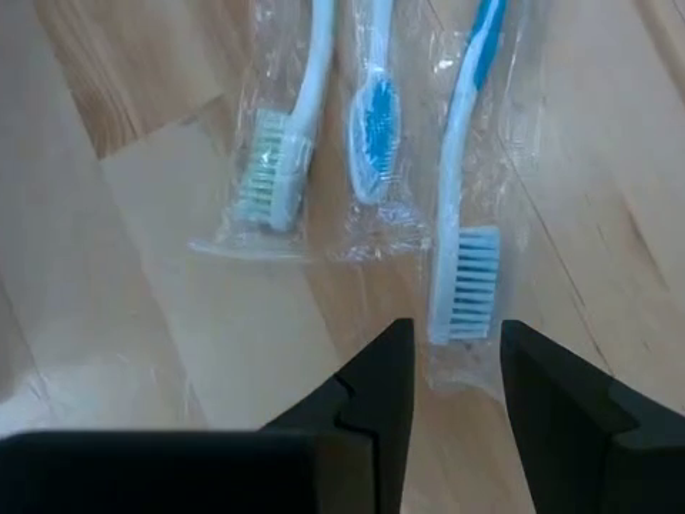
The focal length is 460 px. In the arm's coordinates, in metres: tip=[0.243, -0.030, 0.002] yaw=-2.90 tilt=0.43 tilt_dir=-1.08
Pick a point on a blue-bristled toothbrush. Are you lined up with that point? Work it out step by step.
Blue-bristled toothbrush: at (465, 259)
Going straight down, the gripper lands at: (459, 332)
Offset right in the image: about 0.001 m
Offset up in the image: about 0.018 m
Image right, in the arm's axes = (cos(yaw), sin(yaw)) = (cos(-2.90), sin(-2.90)) = (-0.971, -0.239)
Image up, in the arm's axes = (-sin(yaw), cos(yaw)) = (0.239, -0.971)
Move = offset right * image right + offset up * image up = 0.001 * (-0.971, -0.239) + 0.018 * (0.239, -0.971) = (0.003, -0.018) m
New position = tip + move = (0.243, -0.030) + (0.003, -0.018) = (0.246, -0.048) m
Distance to move = sqrt(0.003^2 + (-0.018)^2) = 0.018 m
Lined up (within 0.02 m)? 0.018 < 0.02, so yes
